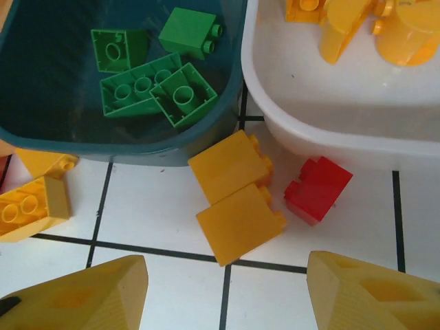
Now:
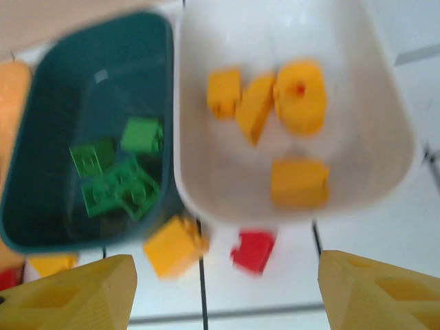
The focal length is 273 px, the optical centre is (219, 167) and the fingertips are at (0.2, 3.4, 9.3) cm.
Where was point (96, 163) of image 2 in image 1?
[125, 54]
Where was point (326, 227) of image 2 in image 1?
[408, 183]
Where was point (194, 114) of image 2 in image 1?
[267, 3]
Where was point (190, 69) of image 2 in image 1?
out of view
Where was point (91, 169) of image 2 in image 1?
[115, 61]
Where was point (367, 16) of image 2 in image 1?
out of view
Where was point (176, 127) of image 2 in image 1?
[251, 6]
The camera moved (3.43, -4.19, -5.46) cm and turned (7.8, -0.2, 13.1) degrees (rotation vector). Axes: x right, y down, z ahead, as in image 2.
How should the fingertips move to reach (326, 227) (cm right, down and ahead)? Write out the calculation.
In image 1: (408, 183)
Lens distortion: small
With the camera's turn undone = (408, 183) rotated by (-7.8, 0.2, -13.1) degrees = (414, 176)
Parallax in x = 414 - 326 = 88 px
Pixels from centre = 414 - 219 = 195 px
Depth = (focal length × move right - pixels from centre × move ahead) / parallax = (273 × 3.43 - 195 × (-5.46)) / 88 = (936.39 - (-1064.7)) / 88 = 2001.09 / 88 = 22.7 cm
Right of the camera = (x - centre x) × depth / focal length = (326 - 219) × 22.7 / 273 = 8.9 cm
Down from the camera = (y - centre y) × depth / focal length = (227 - 167) × 22.7 / 273 = 5.0 cm
From the fingertips = (right, down, depth) - fingertips = (8.9, 5.0, 22.7) - (0.2, 3.4, 9.3) = (8.7, 1.6, 13.4) cm
Is that point where the fingertips would close? no
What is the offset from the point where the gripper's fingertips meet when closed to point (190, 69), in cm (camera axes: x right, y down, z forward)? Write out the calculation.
In image 1: out of view, so can't triangulate
Depth ≈ 25.4 cm
Right of the camera = (x - centre x) × depth / focal length = (190 - 219) × 25.4 / 273 = -2.7 cm
Down from the camera = (y - centre y) × depth / focal length = (69 - 167) × 25.4 / 273 = -9.1 cm
From the fingertips = (right, down, depth) - fingertips = (-2.7, -9.1, 25.4) - (0.2, 3.4, 9.3) = (-2.9, -12.5, 16.1) cm
Is that point where the fingertips would close? no
